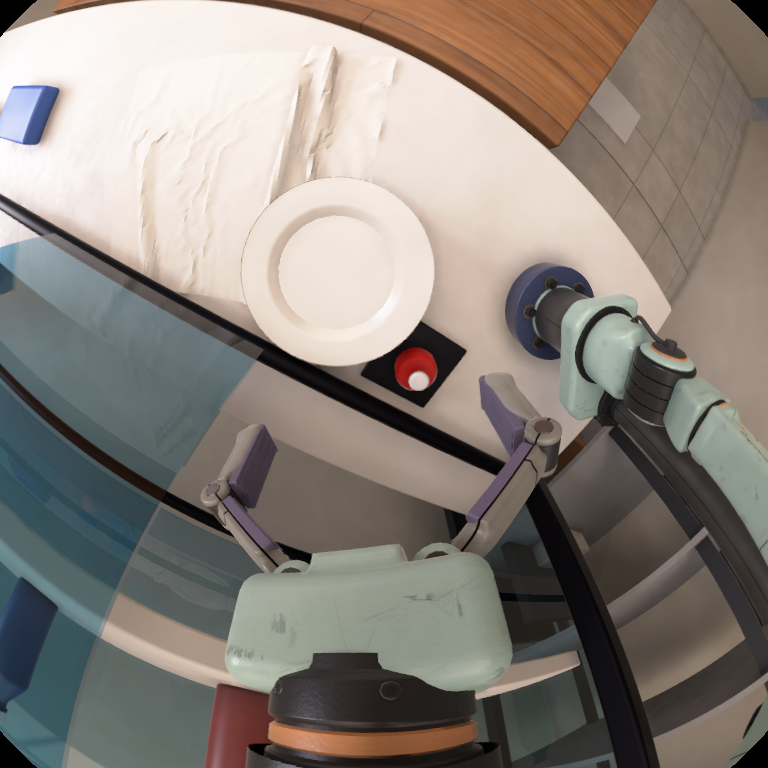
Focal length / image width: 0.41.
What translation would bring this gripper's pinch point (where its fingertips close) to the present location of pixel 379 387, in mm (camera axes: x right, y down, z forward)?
(-3, -7, 444)

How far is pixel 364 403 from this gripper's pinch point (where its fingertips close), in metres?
0.361

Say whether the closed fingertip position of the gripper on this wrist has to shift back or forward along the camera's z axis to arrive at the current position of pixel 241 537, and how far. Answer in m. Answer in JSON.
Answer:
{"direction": "back", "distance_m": 0.053}

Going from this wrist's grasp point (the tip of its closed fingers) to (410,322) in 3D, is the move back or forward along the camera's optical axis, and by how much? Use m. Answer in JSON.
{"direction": "forward", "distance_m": 0.289}

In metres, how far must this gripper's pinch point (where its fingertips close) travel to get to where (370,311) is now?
0.314

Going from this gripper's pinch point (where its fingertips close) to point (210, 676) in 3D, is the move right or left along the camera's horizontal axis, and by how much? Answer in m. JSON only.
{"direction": "left", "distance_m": 0.152}

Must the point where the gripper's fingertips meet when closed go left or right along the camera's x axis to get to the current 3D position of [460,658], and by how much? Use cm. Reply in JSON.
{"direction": "right", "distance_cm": 1.7}

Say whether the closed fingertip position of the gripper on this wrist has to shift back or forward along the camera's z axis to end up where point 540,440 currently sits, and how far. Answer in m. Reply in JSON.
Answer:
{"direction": "back", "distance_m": 0.048}

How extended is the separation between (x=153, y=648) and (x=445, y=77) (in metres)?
0.740

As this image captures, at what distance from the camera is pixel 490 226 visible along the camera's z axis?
439 millimetres

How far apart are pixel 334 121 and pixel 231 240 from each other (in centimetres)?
25.2

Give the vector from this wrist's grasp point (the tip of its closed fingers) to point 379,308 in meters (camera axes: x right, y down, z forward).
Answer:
(-0.001, -0.116, 0.290)

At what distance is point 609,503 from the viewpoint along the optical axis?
95.7 cm

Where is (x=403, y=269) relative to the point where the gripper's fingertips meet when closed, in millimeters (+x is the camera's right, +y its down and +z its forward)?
(31, -162, 258)

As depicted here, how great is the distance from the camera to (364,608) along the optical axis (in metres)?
0.045

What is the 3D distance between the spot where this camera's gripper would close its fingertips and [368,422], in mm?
485

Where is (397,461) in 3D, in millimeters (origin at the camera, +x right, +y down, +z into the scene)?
(29, 168, 662)

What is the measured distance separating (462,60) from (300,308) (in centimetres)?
58.4

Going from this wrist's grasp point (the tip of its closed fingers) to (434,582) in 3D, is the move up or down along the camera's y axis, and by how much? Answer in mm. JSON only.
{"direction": "down", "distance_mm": 22}

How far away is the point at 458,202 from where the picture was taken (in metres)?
0.421
